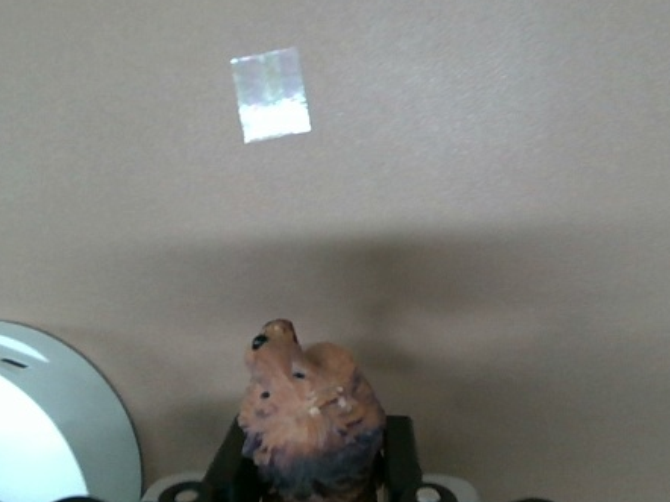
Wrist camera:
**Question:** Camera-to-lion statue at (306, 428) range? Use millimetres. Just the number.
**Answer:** 144

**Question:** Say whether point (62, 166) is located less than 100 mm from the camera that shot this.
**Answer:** No.

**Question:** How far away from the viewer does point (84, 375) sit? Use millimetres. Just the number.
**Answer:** 224

